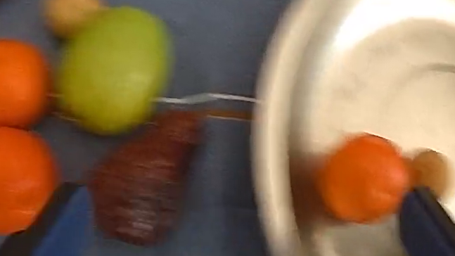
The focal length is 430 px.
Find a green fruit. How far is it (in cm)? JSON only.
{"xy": [114, 69], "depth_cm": 14.8}
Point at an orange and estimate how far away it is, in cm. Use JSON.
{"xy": [5, 170], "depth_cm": 12.5}
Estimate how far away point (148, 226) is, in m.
0.137
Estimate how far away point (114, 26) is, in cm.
15.5
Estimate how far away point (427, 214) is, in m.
0.088
